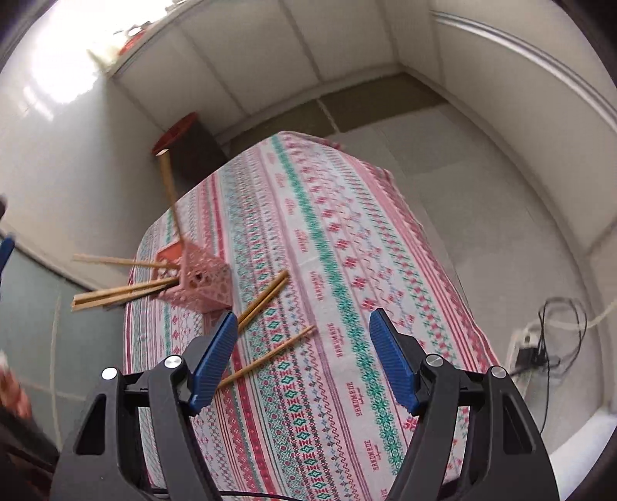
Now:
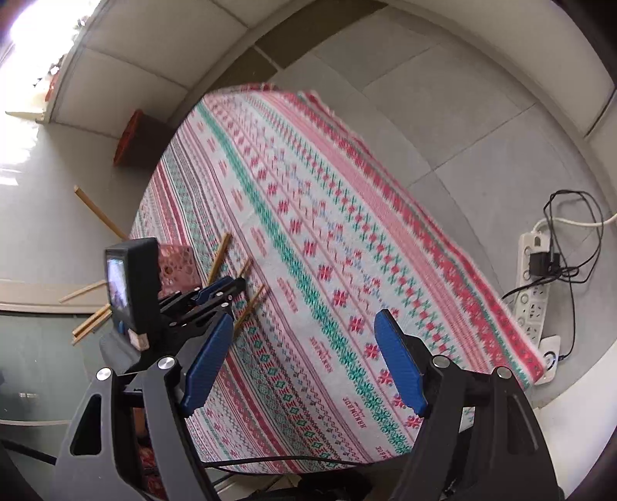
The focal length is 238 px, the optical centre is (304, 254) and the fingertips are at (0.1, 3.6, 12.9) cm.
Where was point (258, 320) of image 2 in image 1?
[294, 357]
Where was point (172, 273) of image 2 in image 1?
[210, 285]
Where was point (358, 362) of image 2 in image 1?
[388, 409]
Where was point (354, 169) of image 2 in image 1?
[420, 250]
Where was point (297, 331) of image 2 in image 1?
[335, 374]
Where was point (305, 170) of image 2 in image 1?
[378, 238]
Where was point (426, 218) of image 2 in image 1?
[465, 302]
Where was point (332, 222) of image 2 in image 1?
[395, 288]
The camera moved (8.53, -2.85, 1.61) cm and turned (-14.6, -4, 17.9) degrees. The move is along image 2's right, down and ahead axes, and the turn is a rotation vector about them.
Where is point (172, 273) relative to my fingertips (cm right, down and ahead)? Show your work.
In image 1: (210, 285)
Lens distortion: too large to triangulate
Depth by eye ≈ 29.2 cm
Right of the camera ≈ -18.3 cm
Down from the camera ≈ 2.6 cm
From the fingertips = (right, down, depth) - fingertips = (-18.3, 2.6, 29.2) - (0.1, 3.6, 12.9) = (-18.4, -1.0, 16.3) cm
Between the fingers? no
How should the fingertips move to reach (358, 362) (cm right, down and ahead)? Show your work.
In image 1: (388, 409)
Lens distortion: too large to triangulate
Depth by eye ≈ 19.5 cm
Right of the camera ≈ 4.8 cm
Down from the camera ≈ 9.7 cm
From the fingertips = (right, down, depth) - fingertips = (4.8, 9.7, 19.5) - (0.1, 3.6, 12.9) = (4.7, 6.1, 6.6) cm
Between the fingers? no
